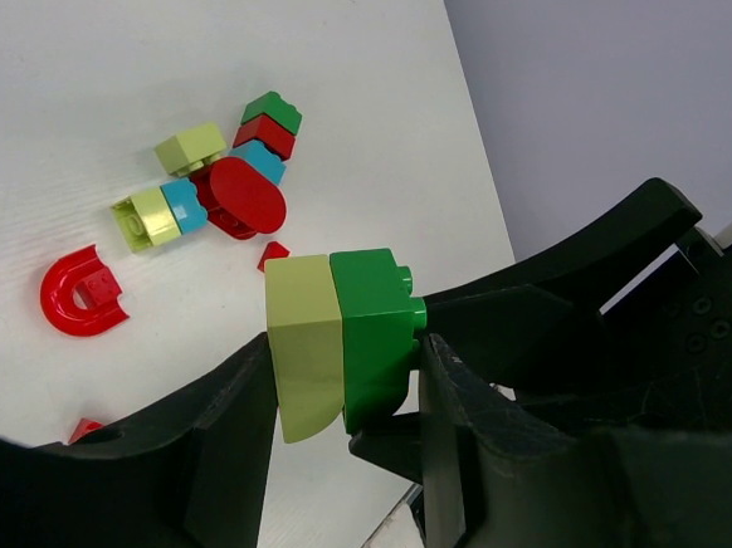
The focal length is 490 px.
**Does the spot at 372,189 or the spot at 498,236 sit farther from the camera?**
spot at 498,236

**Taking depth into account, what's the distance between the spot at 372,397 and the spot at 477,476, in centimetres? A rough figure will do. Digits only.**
8

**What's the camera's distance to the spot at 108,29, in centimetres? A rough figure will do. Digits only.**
31

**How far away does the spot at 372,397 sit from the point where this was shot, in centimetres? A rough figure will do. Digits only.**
14

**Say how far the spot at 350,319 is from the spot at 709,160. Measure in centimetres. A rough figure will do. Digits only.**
59

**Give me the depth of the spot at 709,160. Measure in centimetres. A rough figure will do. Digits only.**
55

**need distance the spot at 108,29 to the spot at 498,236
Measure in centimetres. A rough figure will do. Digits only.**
49

